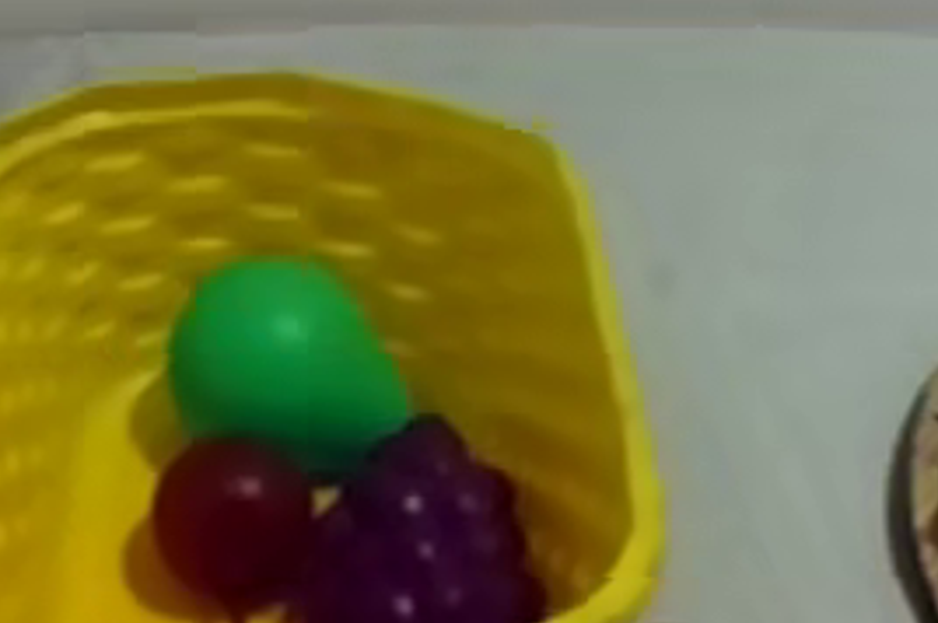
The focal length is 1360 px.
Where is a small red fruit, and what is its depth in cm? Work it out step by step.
Location: (229, 519)
Opposite edges: (197, 605), (261, 446)
Size in pixels = sqrt((261 - 197)^2 + (605 - 446)^2) = 171 px
Actual size ≈ 4.9 cm
Depth = focal length * actual size / size in pixels = 1360 * 4.9 / 171 = 39.0 cm
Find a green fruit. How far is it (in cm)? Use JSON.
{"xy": [281, 355], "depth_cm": 39.7}
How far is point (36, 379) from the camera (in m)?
0.40
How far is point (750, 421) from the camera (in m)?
0.45
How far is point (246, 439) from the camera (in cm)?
38.8
